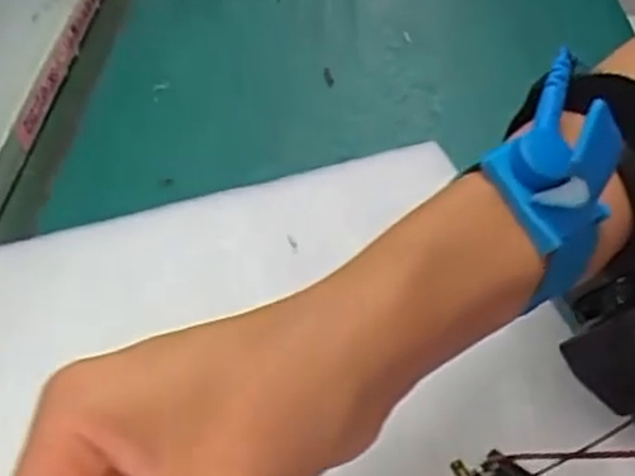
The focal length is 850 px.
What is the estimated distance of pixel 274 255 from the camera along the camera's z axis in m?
0.35

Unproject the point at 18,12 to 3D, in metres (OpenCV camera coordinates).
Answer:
(-0.190, -0.143, 0.531)

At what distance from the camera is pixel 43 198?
417 millimetres

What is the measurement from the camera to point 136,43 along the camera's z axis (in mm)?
563

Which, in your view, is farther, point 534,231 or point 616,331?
point 616,331

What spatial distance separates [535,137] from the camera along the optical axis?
225 mm

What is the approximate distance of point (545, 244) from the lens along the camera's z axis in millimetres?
221

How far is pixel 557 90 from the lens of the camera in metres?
0.23

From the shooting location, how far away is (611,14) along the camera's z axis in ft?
3.33

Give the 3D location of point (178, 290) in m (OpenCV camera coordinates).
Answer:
(-0.057, 0.022, 0.350)

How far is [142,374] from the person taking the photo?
0.622ft

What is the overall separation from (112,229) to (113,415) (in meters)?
0.20

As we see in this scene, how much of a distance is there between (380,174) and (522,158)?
0.16 meters

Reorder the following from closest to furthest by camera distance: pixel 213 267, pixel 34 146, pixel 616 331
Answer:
pixel 616 331
pixel 213 267
pixel 34 146

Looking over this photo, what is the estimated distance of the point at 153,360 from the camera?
193 millimetres

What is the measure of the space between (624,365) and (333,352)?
10.9 centimetres

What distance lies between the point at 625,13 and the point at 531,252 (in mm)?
875

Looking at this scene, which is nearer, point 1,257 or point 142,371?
point 142,371

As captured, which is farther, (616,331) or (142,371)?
(616,331)

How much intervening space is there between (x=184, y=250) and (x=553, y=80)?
181 millimetres

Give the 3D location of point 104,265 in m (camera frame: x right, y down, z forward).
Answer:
(-0.090, 0.011, 0.357)

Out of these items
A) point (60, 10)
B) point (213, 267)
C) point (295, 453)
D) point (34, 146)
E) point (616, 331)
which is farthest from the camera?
point (60, 10)

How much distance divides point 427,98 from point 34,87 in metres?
0.21
